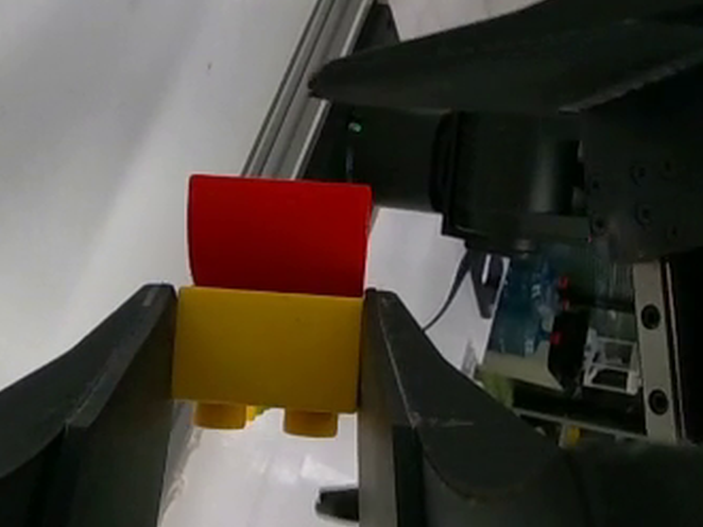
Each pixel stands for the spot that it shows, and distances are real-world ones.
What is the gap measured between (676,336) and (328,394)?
9.9 centimetres

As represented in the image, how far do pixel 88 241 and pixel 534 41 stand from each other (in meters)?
0.203

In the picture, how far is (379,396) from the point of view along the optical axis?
0.105 metres

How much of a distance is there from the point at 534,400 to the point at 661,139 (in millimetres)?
6404

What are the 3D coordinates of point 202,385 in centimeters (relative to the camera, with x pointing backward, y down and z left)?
(-13.9, 2.0, 2.5)

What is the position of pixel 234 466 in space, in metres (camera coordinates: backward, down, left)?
(-0.443, 0.107, 0.062)

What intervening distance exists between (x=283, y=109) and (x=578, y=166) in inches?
6.17

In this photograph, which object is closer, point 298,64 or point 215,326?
point 215,326

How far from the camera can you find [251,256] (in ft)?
0.475

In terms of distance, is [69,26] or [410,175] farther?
[410,175]

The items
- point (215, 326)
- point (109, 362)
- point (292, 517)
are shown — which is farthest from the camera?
point (292, 517)

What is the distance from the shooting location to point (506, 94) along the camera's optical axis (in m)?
0.191

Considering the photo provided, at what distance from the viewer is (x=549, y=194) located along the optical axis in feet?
1.435

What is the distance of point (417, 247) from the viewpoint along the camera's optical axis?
0.702 metres

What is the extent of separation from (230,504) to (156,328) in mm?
346

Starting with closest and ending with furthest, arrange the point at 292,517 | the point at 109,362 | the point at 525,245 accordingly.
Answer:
the point at 109,362, the point at 525,245, the point at 292,517

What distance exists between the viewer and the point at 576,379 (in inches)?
197.10

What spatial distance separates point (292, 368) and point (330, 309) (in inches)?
0.46

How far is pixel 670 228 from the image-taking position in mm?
194

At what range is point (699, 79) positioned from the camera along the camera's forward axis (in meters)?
0.185

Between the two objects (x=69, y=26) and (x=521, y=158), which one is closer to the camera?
(x=69, y=26)

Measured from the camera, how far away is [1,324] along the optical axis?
274mm

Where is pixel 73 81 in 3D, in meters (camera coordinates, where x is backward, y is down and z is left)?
(-0.287, -0.064, 0.099)
